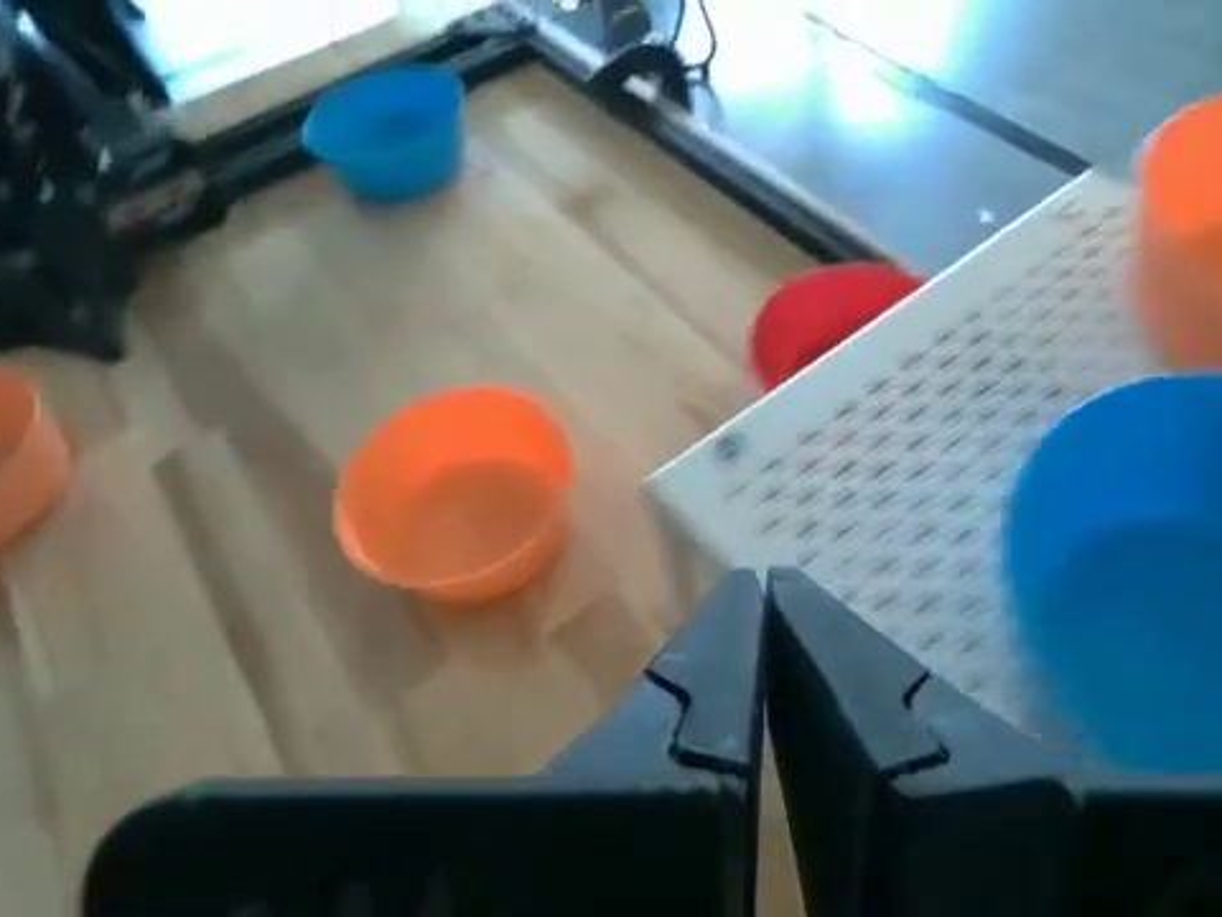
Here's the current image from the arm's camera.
Is the blue bowl located at (383, 128) small enough across to fit between gripper fingers set to 0.2 metres? Yes or no? Yes
With respect to the picture, does the blue bowl located at (383, 128) head down or up to reach the orange mini bowl located at (456, 480)? Down
